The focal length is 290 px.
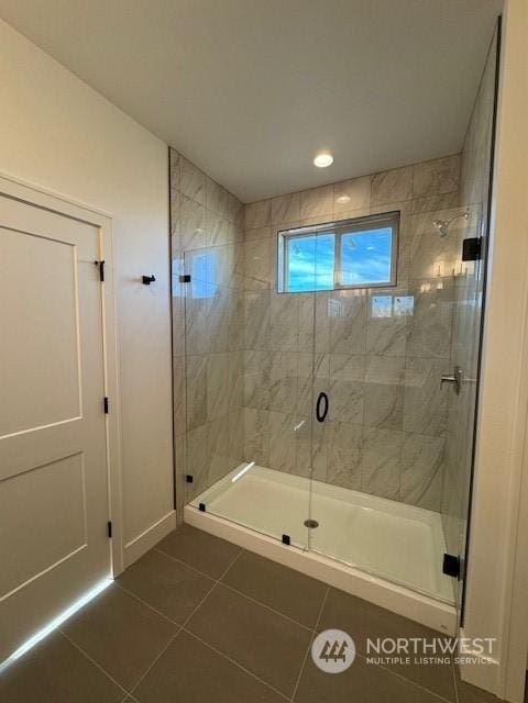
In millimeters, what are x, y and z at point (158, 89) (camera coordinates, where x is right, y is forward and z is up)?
(-545, 1499, 1361)

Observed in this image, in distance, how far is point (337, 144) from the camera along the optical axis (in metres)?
1.93

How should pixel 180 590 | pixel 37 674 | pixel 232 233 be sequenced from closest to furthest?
pixel 37 674 → pixel 180 590 → pixel 232 233

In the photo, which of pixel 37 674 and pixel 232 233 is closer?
pixel 37 674

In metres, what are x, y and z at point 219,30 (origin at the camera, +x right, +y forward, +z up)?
(-0.19, 1.21, 1.34)

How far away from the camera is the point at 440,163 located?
2.07m

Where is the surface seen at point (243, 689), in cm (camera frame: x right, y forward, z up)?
(-8, 116, -136)

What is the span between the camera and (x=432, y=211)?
2.13 m

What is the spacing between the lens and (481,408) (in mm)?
1144

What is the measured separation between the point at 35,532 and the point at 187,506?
102 centimetres

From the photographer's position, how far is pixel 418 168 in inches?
84.3

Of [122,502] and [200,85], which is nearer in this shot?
[200,85]

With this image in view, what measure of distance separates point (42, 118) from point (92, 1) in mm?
493

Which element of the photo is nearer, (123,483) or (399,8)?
(399,8)

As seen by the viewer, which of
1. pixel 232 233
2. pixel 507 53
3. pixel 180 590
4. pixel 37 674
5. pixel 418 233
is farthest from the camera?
pixel 232 233

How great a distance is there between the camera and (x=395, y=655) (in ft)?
4.27

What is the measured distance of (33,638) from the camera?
1349 millimetres

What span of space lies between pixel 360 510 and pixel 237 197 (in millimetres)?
2952

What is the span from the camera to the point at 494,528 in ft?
3.71

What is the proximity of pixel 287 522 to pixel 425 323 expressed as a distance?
5.90 feet

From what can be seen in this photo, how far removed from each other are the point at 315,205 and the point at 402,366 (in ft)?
5.10

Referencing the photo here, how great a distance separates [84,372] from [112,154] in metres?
1.22

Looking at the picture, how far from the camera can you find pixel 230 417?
2768 millimetres
